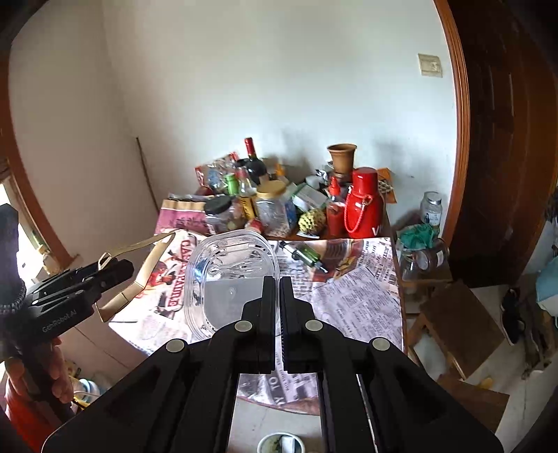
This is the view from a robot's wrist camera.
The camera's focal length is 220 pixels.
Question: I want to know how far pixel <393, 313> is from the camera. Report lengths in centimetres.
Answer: about 36.1 cm

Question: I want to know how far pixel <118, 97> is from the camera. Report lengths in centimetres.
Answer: about 79.2 cm

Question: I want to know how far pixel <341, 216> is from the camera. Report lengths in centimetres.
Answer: about 57.3 cm

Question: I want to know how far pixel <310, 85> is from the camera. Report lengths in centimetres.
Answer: about 62.6 cm

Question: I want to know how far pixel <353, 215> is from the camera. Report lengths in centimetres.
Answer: about 51.3 cm

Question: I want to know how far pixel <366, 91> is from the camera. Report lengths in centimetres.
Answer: about 58.0 cm

